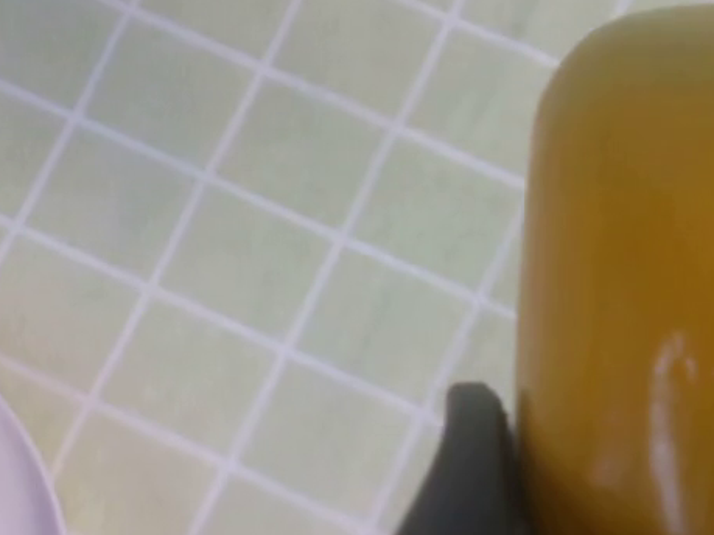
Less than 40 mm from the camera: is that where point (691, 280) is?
no
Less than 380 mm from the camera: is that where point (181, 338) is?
yes
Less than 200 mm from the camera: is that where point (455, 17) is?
no
